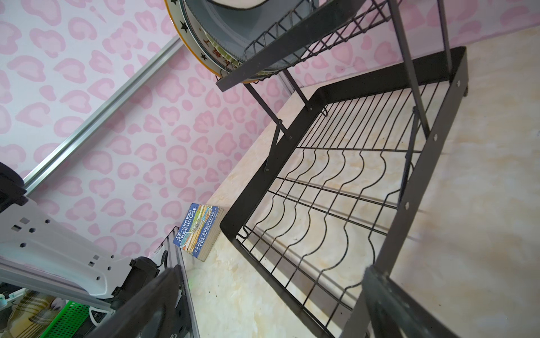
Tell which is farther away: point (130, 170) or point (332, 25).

point (130, 170)

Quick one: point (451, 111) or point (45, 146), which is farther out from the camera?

point (45, 146)

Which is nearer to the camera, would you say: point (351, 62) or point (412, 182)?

point (412, 182)

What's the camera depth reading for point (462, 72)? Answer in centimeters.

26.3 cm

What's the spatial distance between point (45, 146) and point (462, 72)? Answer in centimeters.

93.1 cm

